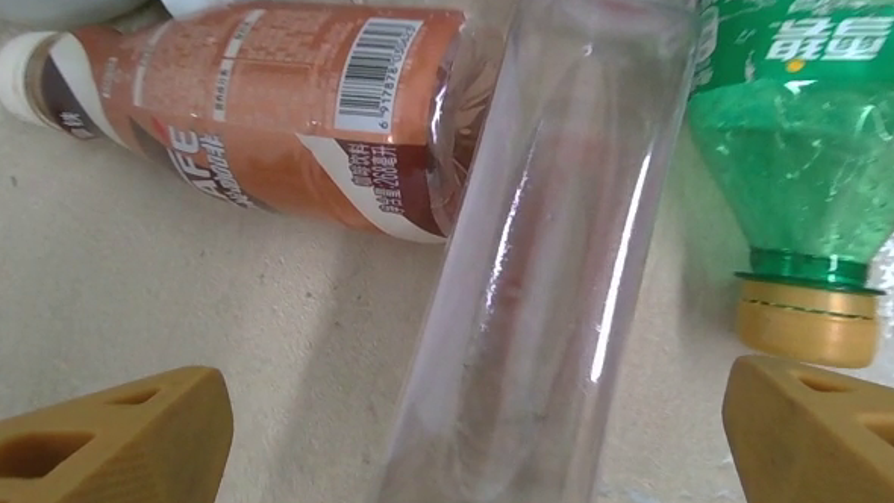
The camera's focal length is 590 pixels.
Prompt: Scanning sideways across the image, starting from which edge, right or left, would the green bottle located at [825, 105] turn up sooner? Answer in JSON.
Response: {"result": "right"}

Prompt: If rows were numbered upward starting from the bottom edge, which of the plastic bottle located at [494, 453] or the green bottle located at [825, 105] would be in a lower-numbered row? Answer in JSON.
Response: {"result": "the plastic bottle"}

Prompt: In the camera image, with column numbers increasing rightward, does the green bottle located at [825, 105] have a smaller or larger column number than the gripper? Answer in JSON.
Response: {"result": "larger"}

